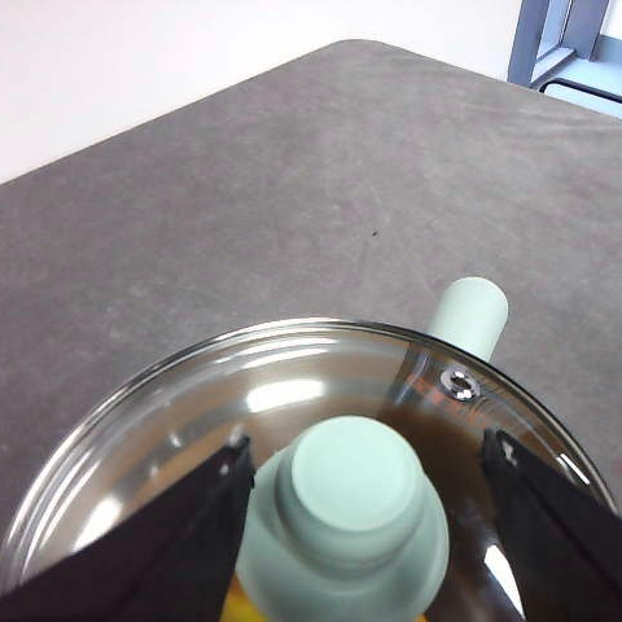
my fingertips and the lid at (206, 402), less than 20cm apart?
yes

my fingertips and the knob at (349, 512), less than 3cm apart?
yes

